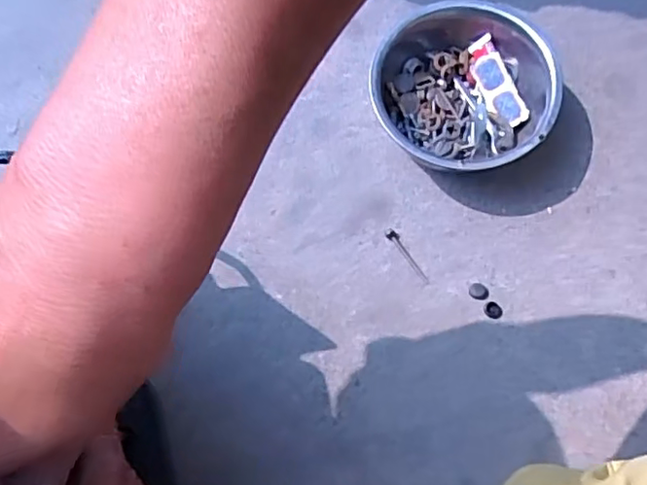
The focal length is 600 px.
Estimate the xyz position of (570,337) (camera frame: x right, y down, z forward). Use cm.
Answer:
(24.8, 9.6, 61.1)

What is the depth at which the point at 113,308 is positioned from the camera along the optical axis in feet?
0.501

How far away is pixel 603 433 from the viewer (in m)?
0.582

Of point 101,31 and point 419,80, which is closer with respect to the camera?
point 101,31

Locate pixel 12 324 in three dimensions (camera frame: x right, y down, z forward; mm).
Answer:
(-80, 21, 153)

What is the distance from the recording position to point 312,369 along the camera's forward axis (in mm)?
605

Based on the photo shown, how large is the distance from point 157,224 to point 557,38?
682 millimetres

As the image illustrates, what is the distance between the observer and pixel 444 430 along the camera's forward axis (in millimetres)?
587

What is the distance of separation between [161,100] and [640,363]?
59.9cm

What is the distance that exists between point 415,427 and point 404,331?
92 millimetres

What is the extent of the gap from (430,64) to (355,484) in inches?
17.40

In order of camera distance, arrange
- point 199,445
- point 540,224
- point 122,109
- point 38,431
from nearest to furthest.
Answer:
point 122,109 < point 38,431 < point 199,445 < point 540,224

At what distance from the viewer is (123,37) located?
13.9 centimetres

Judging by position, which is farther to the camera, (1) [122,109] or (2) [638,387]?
(2) [638,387]

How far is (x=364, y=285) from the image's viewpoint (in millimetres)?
626

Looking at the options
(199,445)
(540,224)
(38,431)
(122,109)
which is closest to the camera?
(122,109)

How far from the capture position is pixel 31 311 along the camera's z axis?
0.498 ft

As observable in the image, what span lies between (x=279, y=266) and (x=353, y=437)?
188 millimetres

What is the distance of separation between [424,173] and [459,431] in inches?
10.57

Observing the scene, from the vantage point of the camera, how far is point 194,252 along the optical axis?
151mm

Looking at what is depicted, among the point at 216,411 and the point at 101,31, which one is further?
the point at 216,411

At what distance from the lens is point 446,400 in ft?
1.950

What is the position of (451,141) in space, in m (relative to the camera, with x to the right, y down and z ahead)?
(0.137, -0.108, 0.648)
